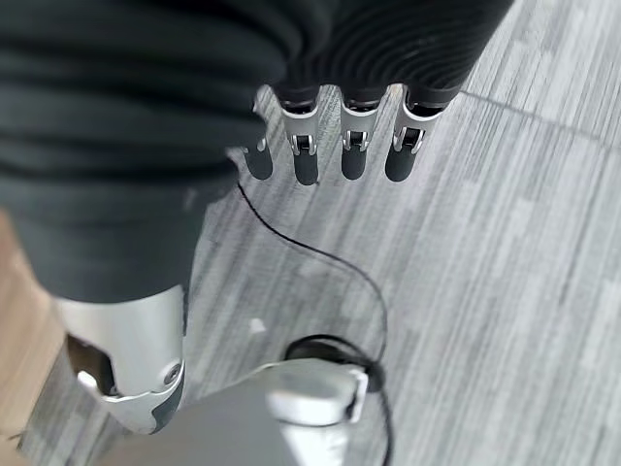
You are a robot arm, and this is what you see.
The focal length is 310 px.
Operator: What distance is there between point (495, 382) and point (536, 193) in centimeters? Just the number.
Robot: 36.5
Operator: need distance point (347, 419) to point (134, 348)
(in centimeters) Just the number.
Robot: 35.2
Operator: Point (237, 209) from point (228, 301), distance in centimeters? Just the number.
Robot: 18.3
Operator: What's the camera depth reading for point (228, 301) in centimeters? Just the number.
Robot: 58.7
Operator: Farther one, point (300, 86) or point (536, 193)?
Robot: point (536, 193)
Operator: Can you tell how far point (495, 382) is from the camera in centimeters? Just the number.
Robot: 54.6
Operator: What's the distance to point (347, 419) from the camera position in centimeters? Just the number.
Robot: 35.7
